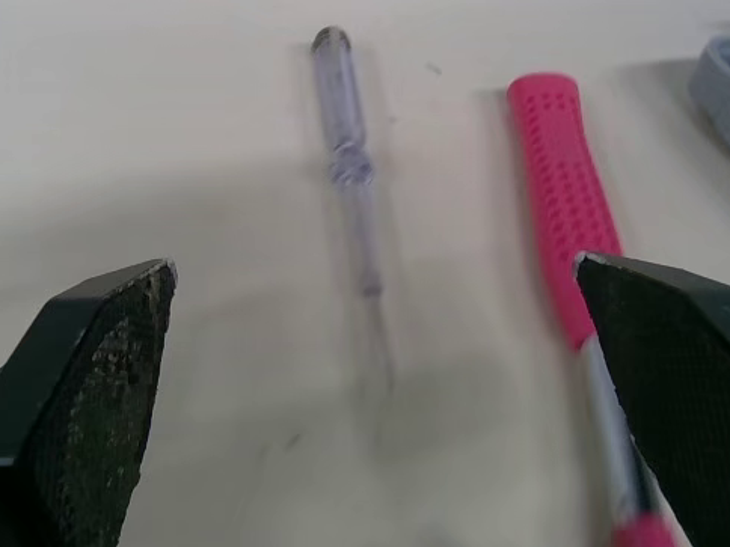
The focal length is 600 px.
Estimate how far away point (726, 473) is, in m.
0.07
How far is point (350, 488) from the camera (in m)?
0.12
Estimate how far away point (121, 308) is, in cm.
7.9
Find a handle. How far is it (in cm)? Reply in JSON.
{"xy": [570, 213], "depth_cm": 16.1}
